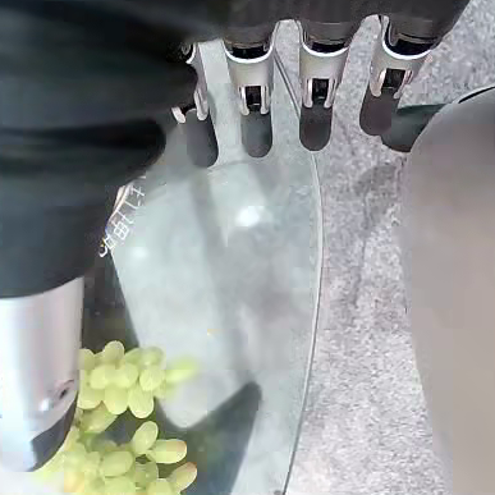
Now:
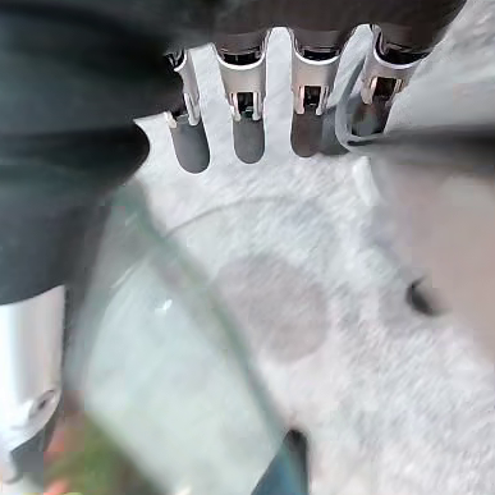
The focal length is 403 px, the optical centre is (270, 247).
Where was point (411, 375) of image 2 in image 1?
[379, 368]
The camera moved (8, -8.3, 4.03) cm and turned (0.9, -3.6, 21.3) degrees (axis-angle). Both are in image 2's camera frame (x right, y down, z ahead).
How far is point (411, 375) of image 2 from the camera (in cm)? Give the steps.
Match in image 1: (379, 368)
Lens distortion: small
Without the rotation = (379, 368) rotated by (-0.9, 3.6, -21.3) degrees = (446, 324)
Shift in y = 324 - 375 = -51 px
Pixels from centre = 324 - 247 = 77 px
Depth = (focal length * move down - pixels from centre * move ahead) / shift = (403 * (-8.3) - 77 * 4.03) / (-51) = (-3344.9 - 310.31) / (-51) = -3655.21 / (-51) = 71.7 cm
